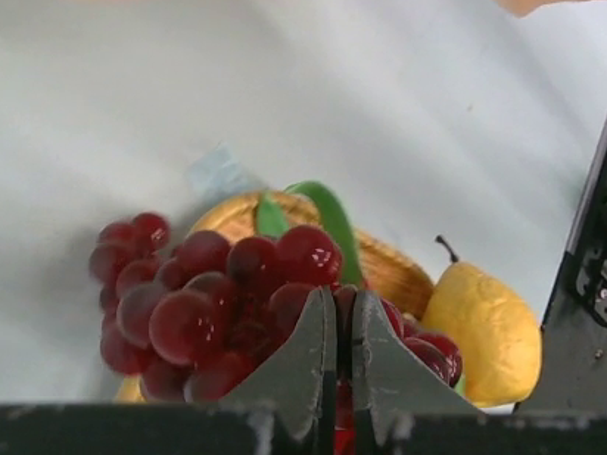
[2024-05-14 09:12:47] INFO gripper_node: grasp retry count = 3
Q: How far is the grapes located at (195, 312) located from point (332, 87) in m? A rough figure will do. Return JSON.
A: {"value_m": 0.25}
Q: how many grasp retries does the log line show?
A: 3 retries
Q: What's the camera's distance to point (332, 228) in m? A rough figure will do. Return JSON.
A: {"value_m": 0.32}
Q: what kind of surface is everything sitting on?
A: it's all on a plain white surface.
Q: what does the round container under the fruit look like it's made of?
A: wood or something woven like wicker
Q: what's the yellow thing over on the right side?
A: it looks like a yellow pear with a dark stem.
Q: Find the distance between point (370, 220) and the camera. In m, please. A rough figure will do. Return JSON.
A: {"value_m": 0.39}
